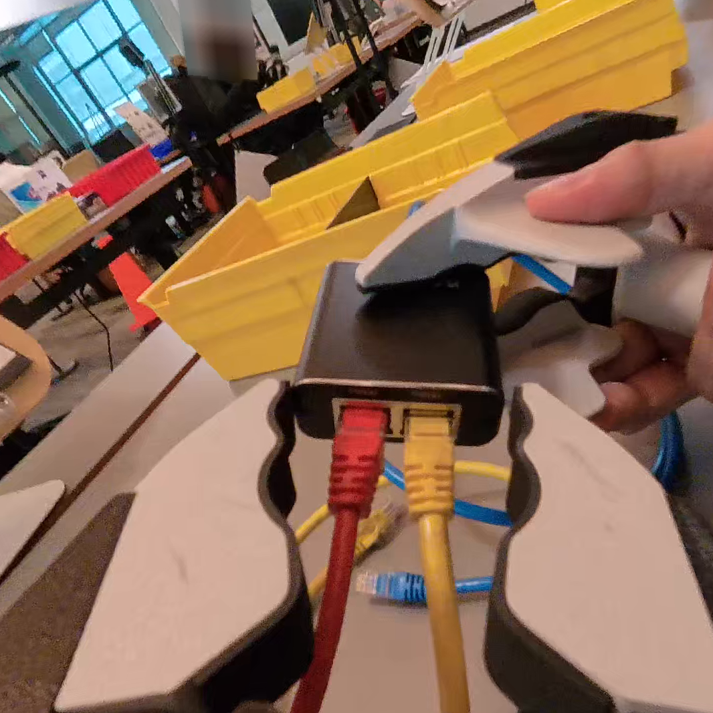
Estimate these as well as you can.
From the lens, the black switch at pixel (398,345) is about 141 millimetres away.
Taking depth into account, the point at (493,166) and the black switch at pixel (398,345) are 64 millimetres apart.
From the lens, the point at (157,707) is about 58 millimetres away.
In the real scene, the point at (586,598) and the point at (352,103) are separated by 4221 millimetres, point to point.
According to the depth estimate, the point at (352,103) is 3936 millimetres from the camera.
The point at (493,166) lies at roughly 164 millimetres from the camera.
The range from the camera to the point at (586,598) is 66 millimetres.
